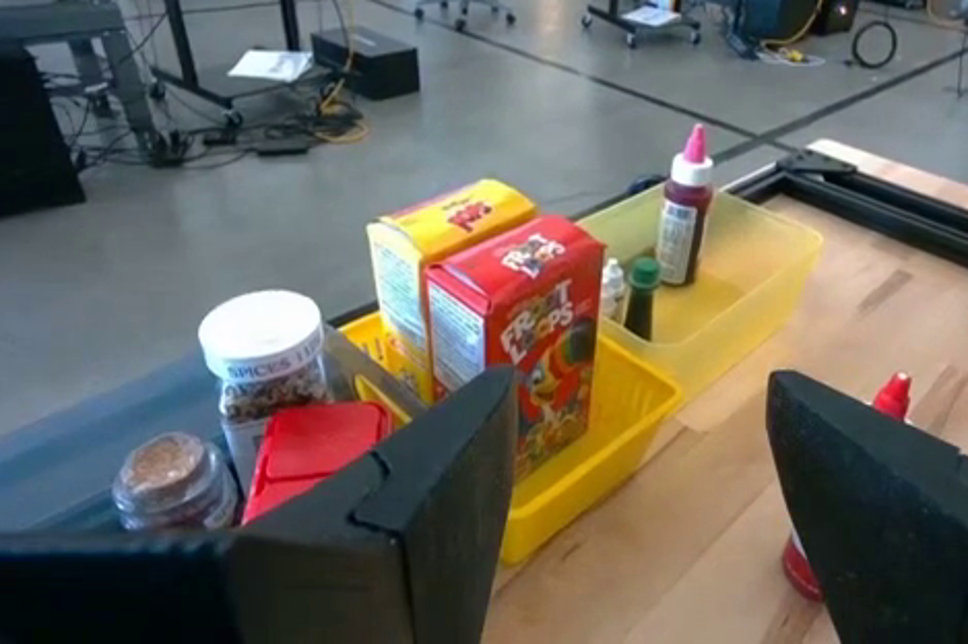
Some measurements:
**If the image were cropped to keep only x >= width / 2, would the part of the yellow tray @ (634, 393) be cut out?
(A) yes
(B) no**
(B) no

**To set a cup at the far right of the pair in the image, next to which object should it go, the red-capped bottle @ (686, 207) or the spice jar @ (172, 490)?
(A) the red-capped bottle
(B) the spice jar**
(A) the red-capped bottle

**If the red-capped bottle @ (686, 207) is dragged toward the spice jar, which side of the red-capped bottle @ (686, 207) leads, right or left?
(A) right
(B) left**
(B) left

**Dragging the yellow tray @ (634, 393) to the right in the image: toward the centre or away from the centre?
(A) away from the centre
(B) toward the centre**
(A) away from the centre

